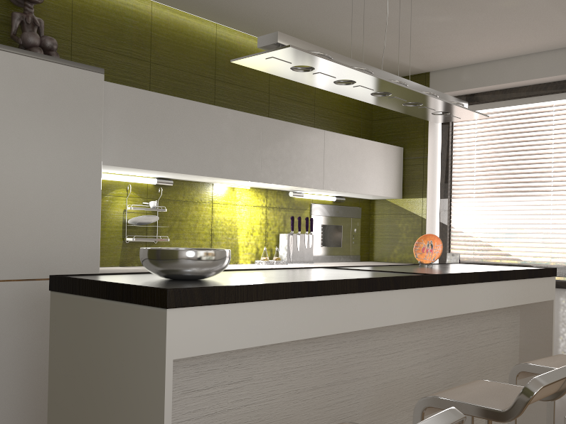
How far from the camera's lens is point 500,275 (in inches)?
129

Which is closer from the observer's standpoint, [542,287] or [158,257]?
[158,257]

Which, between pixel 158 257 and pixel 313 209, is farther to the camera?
pixel 313 209

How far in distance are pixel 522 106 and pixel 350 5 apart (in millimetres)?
11595

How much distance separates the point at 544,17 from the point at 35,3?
2929 millimetres

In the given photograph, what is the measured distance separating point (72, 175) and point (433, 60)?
3.03 metres

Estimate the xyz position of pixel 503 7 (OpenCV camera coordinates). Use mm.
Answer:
(1299, -1204, 3769)

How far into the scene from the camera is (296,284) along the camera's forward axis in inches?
82.3

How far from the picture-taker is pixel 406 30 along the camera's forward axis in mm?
4224

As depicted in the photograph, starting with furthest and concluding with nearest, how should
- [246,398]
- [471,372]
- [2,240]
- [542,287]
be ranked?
[542,287]
[471,372]
[2,240]
[246,398]

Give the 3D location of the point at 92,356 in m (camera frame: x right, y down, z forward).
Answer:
(-0.59, 0.45, 1.95)

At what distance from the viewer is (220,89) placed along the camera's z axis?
4284 millimetres

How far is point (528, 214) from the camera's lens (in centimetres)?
482

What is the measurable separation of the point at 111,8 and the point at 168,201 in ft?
3.84

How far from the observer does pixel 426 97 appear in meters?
3.13

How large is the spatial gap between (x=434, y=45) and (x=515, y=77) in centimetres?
73

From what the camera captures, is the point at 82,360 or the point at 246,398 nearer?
the point at 82,360

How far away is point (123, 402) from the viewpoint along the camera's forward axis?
1.83m

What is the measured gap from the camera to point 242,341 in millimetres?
1910

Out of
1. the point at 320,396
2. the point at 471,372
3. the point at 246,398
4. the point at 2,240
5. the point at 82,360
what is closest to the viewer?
the point at 82,360

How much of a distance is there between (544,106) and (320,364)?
10.6ft

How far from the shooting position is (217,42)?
168 inches

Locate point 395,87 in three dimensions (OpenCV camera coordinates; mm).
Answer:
(520, -573, 2939)
